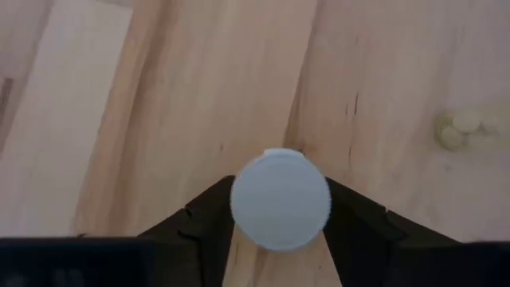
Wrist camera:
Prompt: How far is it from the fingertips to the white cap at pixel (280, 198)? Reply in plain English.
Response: The gap between the jaw tips and the white cap at pixel (280, 198) is about 4.3 centimetres.

